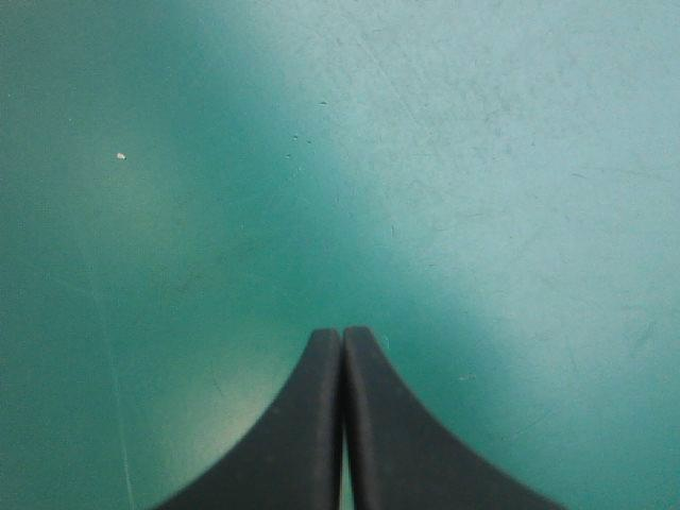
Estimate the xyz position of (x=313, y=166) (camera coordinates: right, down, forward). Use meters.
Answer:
(-0.014, -0.041, 0.344)

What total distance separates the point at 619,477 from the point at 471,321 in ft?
0.357

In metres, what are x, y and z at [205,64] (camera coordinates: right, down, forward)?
(-0.092, -0.117, 0.374)

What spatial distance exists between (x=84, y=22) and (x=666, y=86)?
1.311 feet

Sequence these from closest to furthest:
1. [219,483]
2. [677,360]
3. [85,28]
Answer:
[219,483] → [677,360] → [85,28]

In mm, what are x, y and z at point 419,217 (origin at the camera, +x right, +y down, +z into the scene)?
(51, -7, 324)

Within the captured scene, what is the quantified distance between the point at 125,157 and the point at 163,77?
0.210 feet

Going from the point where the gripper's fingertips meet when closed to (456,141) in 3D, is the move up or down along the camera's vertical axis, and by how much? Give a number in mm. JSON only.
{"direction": "up", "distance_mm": 86}

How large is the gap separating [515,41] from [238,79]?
18.3cm

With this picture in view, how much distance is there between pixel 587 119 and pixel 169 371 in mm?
302

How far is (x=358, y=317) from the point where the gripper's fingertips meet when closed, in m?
0.205

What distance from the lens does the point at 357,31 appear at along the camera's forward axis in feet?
1.156

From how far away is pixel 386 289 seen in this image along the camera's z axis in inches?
12.68

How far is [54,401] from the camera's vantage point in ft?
1.174

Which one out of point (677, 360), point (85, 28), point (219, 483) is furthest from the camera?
point (85, 28)

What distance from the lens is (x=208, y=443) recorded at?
1.086 feet

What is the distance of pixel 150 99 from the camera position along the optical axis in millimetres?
379

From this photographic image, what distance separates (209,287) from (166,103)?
13.6cm

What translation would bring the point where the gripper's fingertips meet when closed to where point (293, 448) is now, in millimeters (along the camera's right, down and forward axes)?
(-7, -2, -48)

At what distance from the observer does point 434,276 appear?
31.7 centimetres

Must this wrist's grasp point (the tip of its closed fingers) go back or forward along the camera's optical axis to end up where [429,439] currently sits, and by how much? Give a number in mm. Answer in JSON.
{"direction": "back", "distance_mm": 47}

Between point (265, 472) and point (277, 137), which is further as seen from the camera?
point (277, 137)

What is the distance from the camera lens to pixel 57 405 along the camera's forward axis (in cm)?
35.7

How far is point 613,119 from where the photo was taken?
1.013ft

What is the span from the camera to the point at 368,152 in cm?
33.8

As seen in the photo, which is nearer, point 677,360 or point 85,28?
point 677,360
